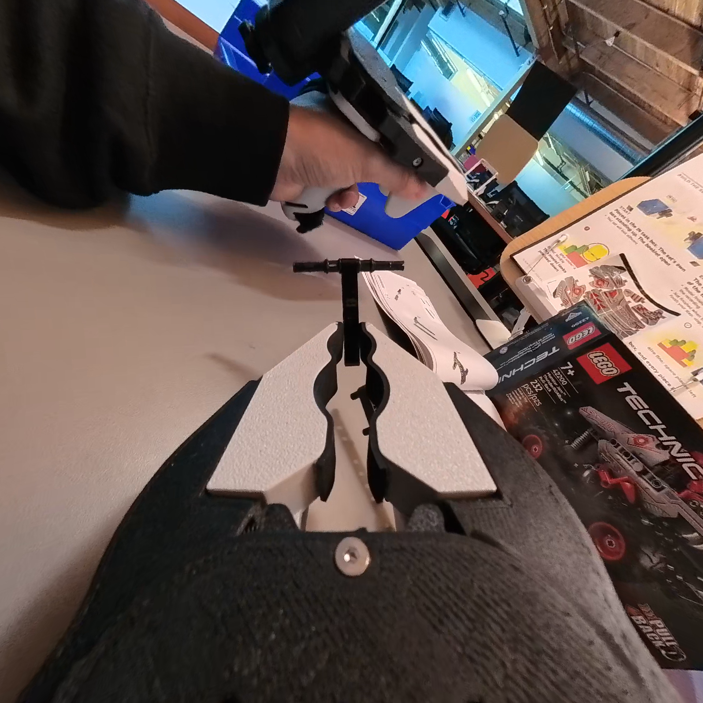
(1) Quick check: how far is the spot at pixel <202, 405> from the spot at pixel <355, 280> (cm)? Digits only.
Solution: 9.9
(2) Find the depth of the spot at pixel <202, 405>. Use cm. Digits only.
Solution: 14.8
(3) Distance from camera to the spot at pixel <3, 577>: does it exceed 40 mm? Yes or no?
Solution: Yes.
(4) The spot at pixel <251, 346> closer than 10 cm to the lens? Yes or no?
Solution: No.
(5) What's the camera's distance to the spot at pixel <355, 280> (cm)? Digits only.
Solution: 14.8
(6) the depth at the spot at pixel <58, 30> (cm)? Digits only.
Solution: 13.0
